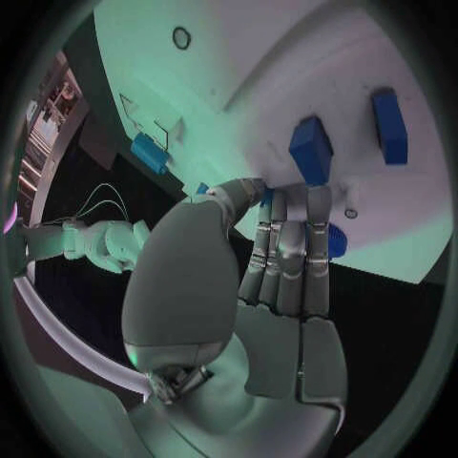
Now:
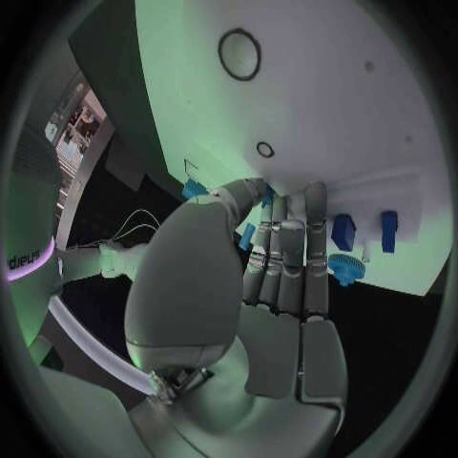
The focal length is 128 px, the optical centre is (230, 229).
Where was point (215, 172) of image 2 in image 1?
[149, 105]
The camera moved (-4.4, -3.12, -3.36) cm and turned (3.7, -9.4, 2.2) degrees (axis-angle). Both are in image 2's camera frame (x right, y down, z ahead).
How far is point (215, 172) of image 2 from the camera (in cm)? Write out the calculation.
In image 1: (149, 105)
Lens distortion: too large to triangulate
Depth by eye ≈ 12.9 cm
